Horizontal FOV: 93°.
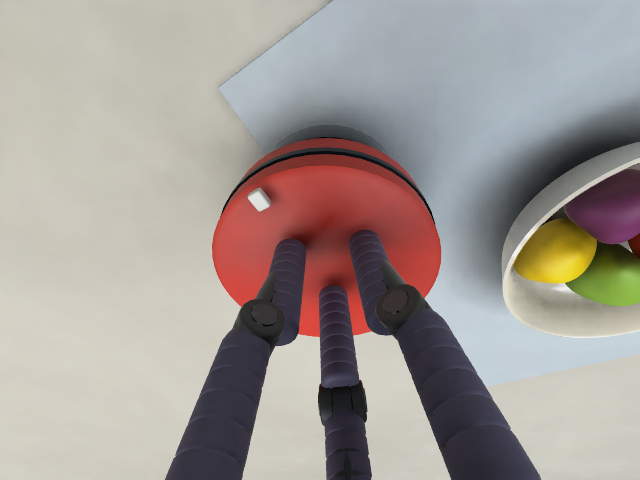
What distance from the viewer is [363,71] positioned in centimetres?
16.2

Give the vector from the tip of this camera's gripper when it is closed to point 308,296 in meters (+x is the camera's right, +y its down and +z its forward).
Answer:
(-0.010, 0.013, 0.030)

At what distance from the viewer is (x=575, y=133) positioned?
0.177 meters

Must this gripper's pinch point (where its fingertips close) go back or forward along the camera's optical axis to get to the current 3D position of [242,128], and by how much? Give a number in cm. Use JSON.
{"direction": "forward", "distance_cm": 5.8}

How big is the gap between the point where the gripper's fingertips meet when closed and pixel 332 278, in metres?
0.021

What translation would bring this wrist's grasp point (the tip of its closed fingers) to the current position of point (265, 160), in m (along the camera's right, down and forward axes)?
(-0.029, -0.053, 0.010)

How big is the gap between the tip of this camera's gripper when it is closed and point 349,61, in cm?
11.5

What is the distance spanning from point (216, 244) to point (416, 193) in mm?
93

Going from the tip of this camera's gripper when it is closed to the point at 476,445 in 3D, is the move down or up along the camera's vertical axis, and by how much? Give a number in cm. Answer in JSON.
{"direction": "down", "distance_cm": 1.8}

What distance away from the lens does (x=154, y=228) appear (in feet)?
0.778

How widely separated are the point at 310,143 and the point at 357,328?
0.104 meters

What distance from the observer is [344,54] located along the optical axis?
15.8cm

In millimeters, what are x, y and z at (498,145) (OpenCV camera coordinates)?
(107, -57, 183)

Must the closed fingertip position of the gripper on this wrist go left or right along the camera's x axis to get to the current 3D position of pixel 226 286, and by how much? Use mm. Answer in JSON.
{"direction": "left", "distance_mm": 52}

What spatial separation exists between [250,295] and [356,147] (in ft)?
0.300

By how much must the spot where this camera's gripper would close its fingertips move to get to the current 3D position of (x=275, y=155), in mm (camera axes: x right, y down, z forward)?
(-24, -55, 9)

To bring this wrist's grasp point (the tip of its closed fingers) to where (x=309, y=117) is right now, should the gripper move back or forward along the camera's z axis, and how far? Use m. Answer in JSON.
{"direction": "forward", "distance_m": 0.049}

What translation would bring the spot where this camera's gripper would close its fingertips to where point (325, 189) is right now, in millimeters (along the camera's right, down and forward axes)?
(-2, -37, -9)

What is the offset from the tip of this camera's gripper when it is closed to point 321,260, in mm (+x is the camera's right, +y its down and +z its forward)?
(-4, -7, 14)

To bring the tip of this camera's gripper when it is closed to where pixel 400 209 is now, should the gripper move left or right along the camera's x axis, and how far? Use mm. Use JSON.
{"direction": "right", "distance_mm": 29}
